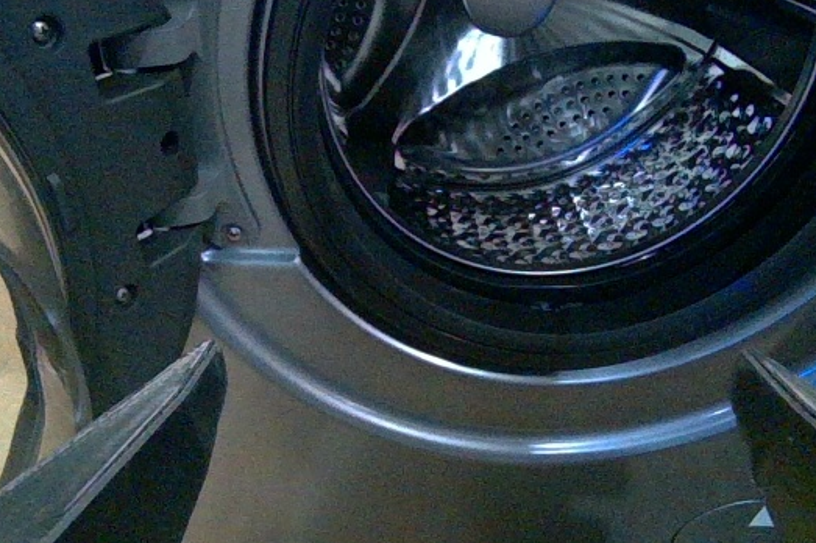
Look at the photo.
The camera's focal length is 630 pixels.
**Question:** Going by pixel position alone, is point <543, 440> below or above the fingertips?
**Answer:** Point <543, 440> appears below the fingertips in the image.

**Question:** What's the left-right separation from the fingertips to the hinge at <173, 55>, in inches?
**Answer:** Close to 4.8 in to the left.

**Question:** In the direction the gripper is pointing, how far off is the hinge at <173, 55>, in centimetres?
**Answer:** Estimated 21.7 cm.

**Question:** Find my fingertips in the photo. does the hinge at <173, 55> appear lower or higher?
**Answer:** In the photo, the hinge at <173, 55> appears higher than the fingertips.

